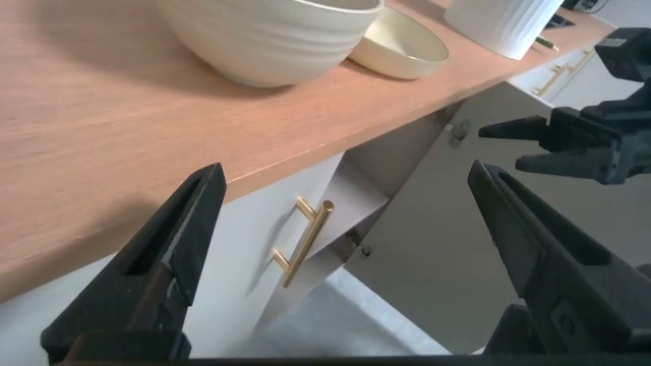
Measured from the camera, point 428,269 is 30 inches away.
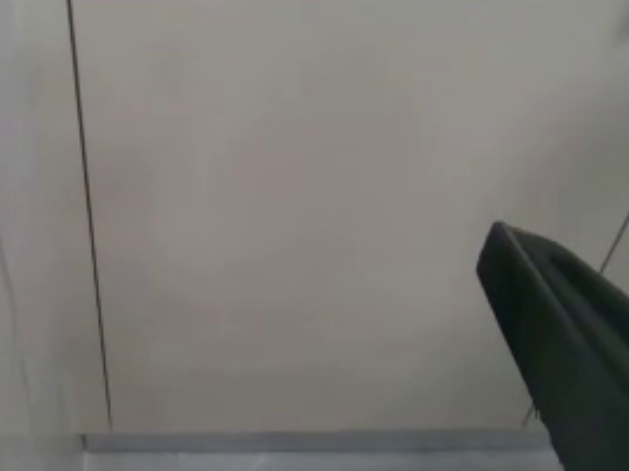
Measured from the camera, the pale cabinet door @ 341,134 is 20 inches away.
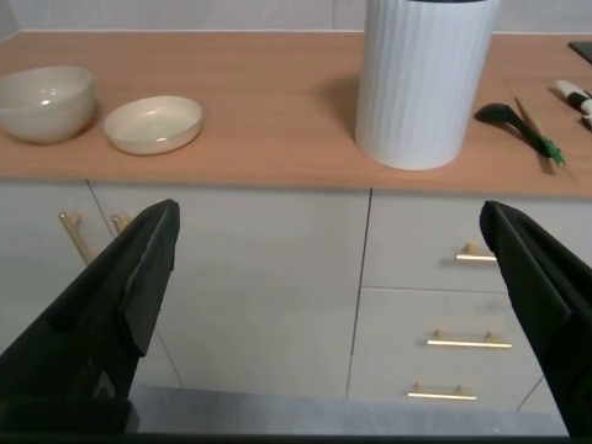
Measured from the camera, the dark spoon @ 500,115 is 21 inches away.
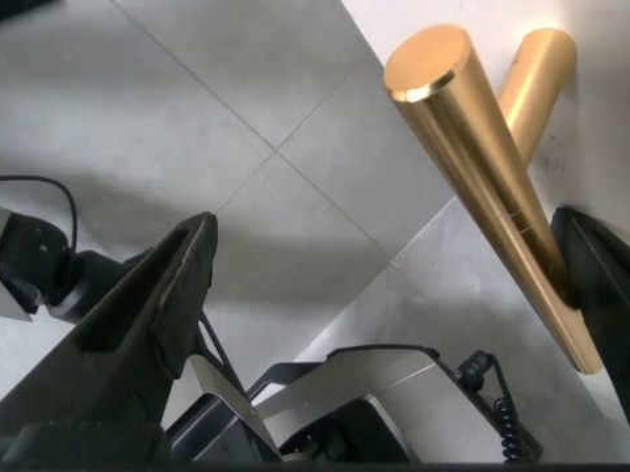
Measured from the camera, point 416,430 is 28 inches away.
